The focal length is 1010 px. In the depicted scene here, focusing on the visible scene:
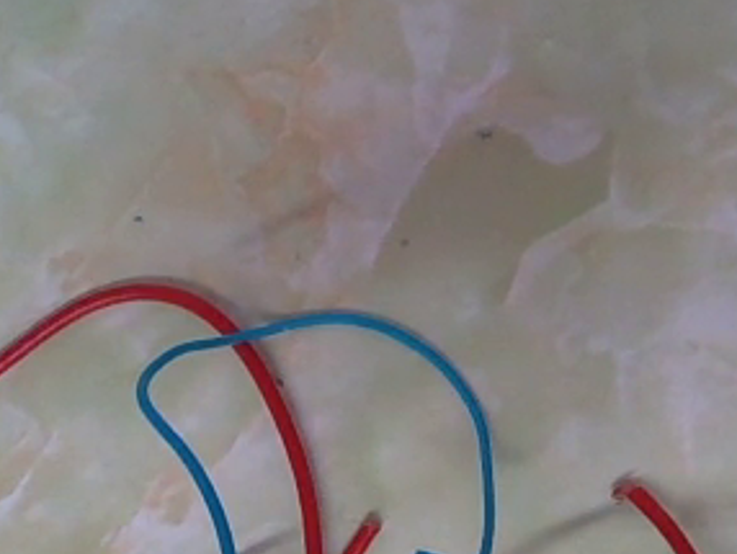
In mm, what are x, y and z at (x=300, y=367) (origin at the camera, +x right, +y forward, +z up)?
(-13, 192, -17)

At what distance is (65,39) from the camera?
0.208m

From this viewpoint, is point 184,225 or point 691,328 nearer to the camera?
point 691,328

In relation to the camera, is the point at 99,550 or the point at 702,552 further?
the point at 99,550

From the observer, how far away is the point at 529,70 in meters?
0.187

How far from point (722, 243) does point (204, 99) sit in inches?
4.02

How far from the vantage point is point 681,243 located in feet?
0.587

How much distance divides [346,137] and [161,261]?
44mm

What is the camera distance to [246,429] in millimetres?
193

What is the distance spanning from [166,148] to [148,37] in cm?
2.3

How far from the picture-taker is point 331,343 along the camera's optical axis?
0.191 metres

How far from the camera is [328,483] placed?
18.9cm

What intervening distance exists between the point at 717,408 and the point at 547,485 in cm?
3.3

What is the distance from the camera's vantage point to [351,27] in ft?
0.640

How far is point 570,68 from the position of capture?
0.609 feet

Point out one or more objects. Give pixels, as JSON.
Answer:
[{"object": "blue cable", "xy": [359, 320]}]

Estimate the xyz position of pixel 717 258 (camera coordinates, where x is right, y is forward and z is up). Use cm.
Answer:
(6.3, 17.7, 0.3)
